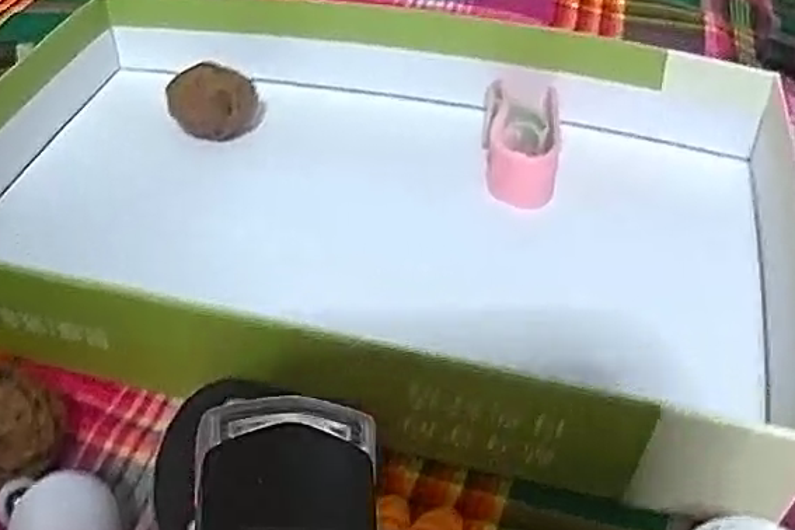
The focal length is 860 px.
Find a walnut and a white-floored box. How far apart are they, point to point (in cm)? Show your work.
Walnut: pixel (213, 101), depth ≈ 26.7 cm
White-floored box: pixel (281, 344), depth ≈ 17.9 cm
Gap in the image plane ≈ 8.1 cm
Depth gap = 26.7 - 17.9 = 8.8 cm
Distance = √(gap in the image plane² + depth gap²) = √(8.1² + 8.8²) = 12.0 cm
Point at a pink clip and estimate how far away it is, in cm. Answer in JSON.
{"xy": [522, 140], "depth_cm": 24.5}
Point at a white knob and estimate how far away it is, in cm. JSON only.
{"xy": [66, 515], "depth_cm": 16.7}
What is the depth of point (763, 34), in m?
0.318
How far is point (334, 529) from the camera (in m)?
0.112
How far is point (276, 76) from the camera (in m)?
0.300
